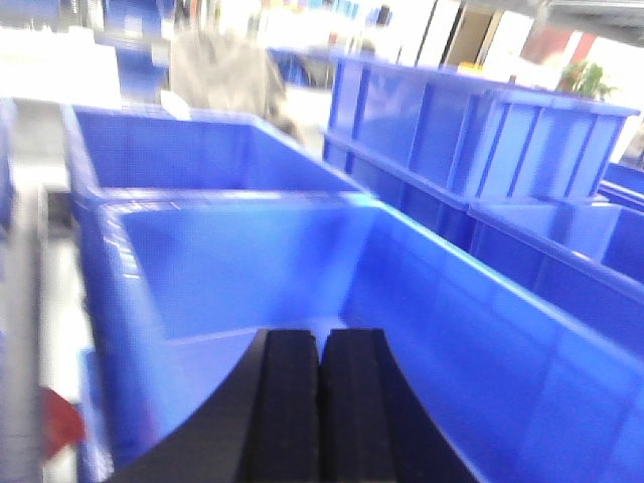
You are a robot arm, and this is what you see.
Input: Find the depth of the smaller open blue bin at pixel (x=232, y=263). In millimeters, please.
Output: about 548 millimetres
Input: Determine whether the point at (x=134, y=143) or the point at (x=285, y=394) is closer to the camera.
Output: the point at (x=285, y=394)
Input: For the point at (x=454, y=407) and the point at (x=589, y=202), whose distance to the camera is larger?
Output: the point at (x=589, y=202)
Input: Who's closer to the camera, the point at (x=263, y=233) or the point at (x=106, y=400)?
Output: the point at (x=106, y=400)
Input: What's the distance to the point at (x=367, y=96) from the camera position, in millimeters?
Output: about 915 millimetres
